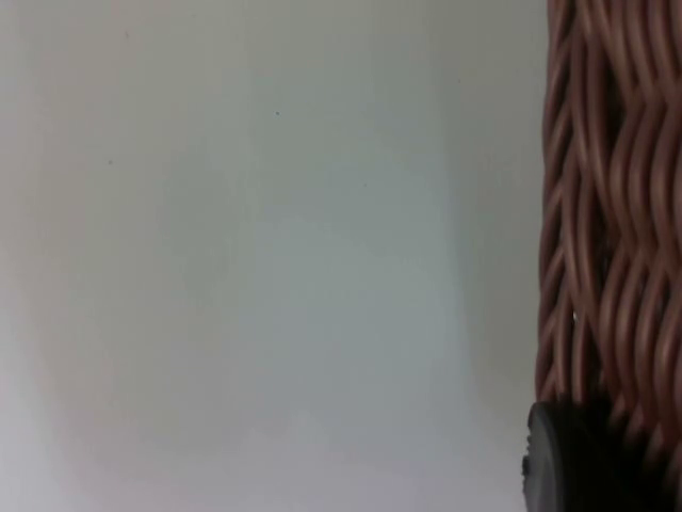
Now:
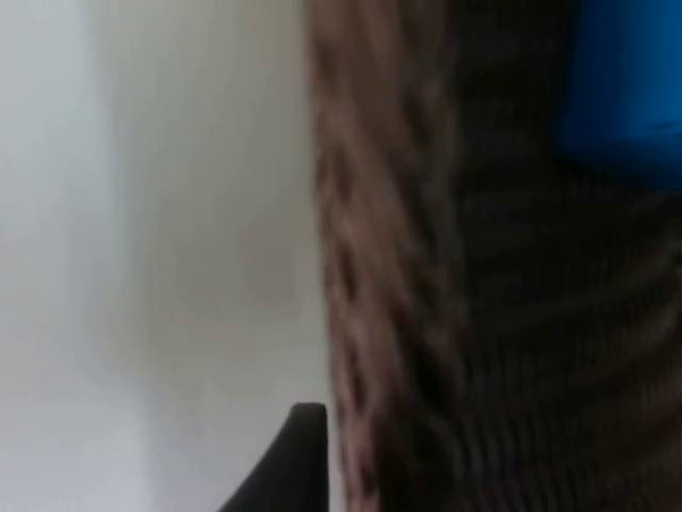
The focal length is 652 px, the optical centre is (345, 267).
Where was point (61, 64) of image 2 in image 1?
out of view
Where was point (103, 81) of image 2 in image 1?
out of view
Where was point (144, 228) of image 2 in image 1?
out of view
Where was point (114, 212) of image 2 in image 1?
out of view
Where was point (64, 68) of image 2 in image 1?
out of view
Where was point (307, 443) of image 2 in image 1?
on the gripper
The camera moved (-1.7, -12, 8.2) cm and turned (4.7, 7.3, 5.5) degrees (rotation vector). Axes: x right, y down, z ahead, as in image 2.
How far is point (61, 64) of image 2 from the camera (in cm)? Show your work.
Match in image 1: out of view, so can't triangulate
Depth ≈ 13.9 cm
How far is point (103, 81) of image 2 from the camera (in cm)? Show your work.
Match in image 1: out of view, so can't triangulate
Depth ≈ 14.4 cm
